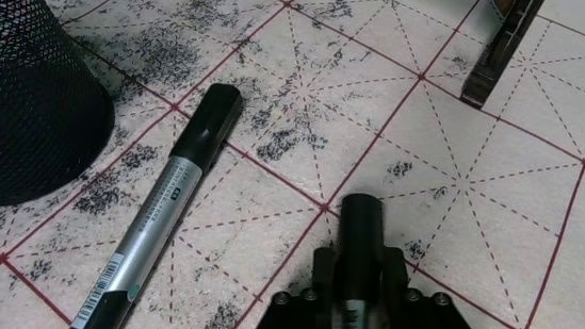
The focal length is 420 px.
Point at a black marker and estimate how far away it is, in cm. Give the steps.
Location: (100, 317)
Edges: (132, 223), (165, 242)
Apparent size = sqrt((165 - 132)^2 + (242 - 223)^2) = 38 px
Real size: about 1.5 cm
Depth = focal length * real size / apparent size = 420 * 1.5 / 38 = 16.6 cm
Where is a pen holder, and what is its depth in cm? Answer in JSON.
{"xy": [55, 108], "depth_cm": 17.6}
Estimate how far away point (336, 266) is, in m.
0.159
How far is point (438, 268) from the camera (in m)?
0.184
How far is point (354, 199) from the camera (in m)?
0.171
